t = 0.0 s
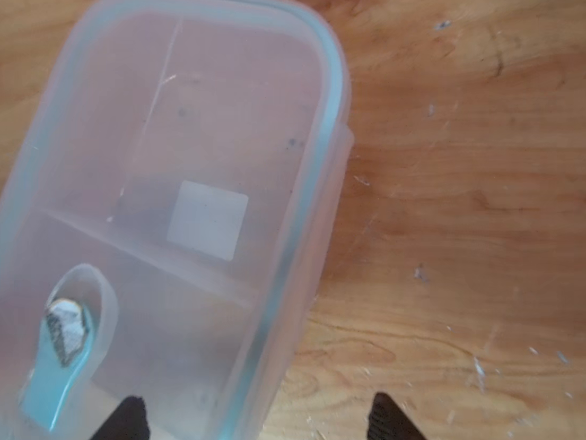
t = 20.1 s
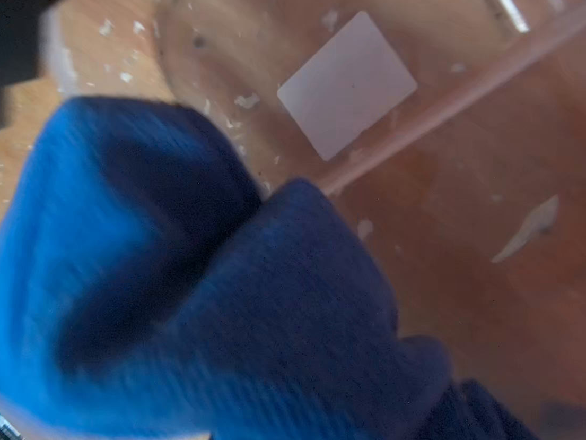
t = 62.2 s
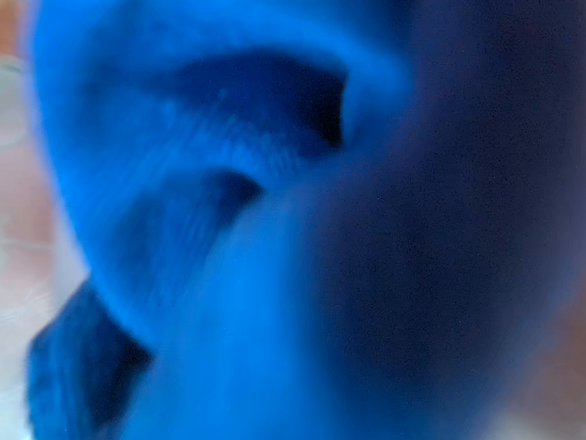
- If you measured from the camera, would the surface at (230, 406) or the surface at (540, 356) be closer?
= surface at (230, 406)
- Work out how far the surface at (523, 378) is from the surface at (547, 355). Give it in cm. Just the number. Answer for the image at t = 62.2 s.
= 0.8
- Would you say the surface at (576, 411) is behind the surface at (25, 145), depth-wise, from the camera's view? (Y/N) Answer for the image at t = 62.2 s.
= N
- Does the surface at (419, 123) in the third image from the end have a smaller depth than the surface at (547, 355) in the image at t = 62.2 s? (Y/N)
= N
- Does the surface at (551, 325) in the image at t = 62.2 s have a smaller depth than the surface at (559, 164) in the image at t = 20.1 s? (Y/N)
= Y
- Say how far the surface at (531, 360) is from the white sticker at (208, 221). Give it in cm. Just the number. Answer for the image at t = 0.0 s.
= 16.1
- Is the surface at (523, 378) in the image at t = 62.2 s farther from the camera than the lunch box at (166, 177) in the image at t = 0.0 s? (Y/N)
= N
